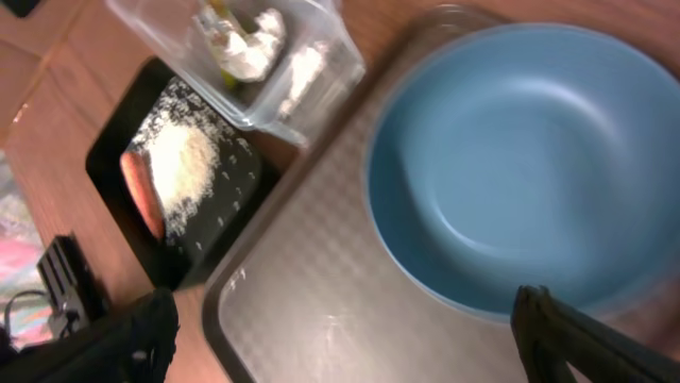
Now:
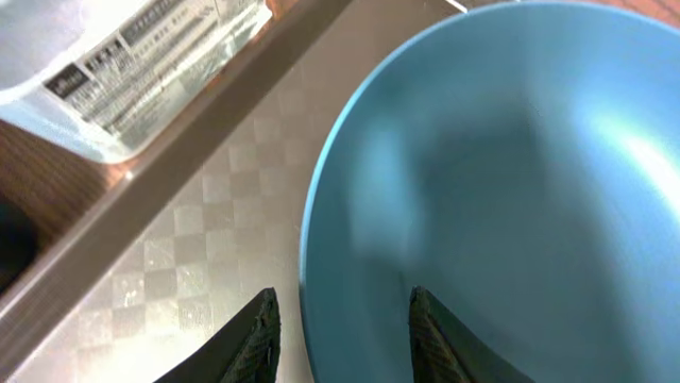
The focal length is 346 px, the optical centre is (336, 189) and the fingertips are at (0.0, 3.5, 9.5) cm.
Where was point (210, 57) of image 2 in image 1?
[334, 93]
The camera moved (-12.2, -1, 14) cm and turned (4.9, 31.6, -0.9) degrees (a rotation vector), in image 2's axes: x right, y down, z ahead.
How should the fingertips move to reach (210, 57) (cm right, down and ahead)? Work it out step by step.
In image 1: (334, 93)
Lens distortion: small
Without the rotation = (334, 93) rotated by (-4.9, -31.6, 0.9) degrees = (125, 109)
Disparity in x = 125 − 210 = -85 px
Pixels from centre = 125 − 336 = -211 px
Depth = (focal length × move right − pixels from centre × move ahead) / disparity = (346 × (-12.2) − (-211) × 14) / (-85) = (-4221.2 − (-2954)) / (-85) = -1267.2 / (-85) = 14.9 cm
Right of the camera = (x − centre x) × depth / focal length = (210 − 336) × 14.9 / 346 = -5.4 cm
Down from the camera = (y − centre y) × depth / focal length = (57 − 189) × 14.9 / 346 = -5.7 cm
From the fingertips = (right, down, depth) − fingertips = (-5.4, -5.7, 14.9) − (0.0, 3.5, 9.5) = (-5.4, -9.2, 5.4) cm
Between the fingers? no
